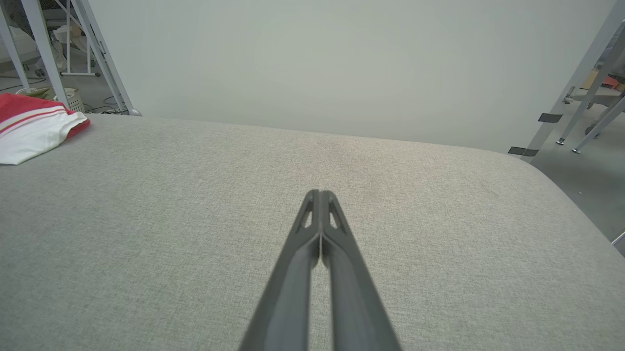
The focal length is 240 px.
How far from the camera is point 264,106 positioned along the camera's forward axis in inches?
26.79

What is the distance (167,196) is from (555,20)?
72.5 cm

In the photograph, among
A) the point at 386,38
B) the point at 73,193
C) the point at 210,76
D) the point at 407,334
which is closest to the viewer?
the point at 407,334

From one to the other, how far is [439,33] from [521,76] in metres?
0.201

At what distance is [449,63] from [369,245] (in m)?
0.473

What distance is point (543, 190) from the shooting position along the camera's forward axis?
0.354 m

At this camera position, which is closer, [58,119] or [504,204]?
[504,204]

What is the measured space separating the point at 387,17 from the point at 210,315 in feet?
1.904

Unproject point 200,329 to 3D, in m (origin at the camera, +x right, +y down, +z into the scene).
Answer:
(-0.090, 0.124, 0.188)

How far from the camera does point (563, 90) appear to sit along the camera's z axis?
1.591 ft

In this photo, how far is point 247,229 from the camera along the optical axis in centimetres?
26.0

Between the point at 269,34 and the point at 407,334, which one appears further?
the point at 269,34

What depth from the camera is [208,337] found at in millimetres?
184

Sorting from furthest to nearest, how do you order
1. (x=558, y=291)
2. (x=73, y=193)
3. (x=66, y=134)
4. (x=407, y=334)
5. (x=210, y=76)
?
(x=210, y=76) > (x=66, y=134) > (x=73, y=193) > (x=558, y=291) > (x=407, y=334)

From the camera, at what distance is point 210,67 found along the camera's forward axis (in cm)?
64.3

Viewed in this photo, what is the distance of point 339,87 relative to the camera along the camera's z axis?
599 millimetres

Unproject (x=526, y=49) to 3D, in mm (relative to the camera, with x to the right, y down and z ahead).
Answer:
(429, -253, 460)

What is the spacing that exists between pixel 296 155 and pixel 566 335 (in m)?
0.352

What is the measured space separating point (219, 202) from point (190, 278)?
0.096 m

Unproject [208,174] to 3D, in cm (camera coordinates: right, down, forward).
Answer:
(-14.4, -0.1, 33.1)

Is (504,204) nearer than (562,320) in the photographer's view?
No

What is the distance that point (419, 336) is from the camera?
0.189m

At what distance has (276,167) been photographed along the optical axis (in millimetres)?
349
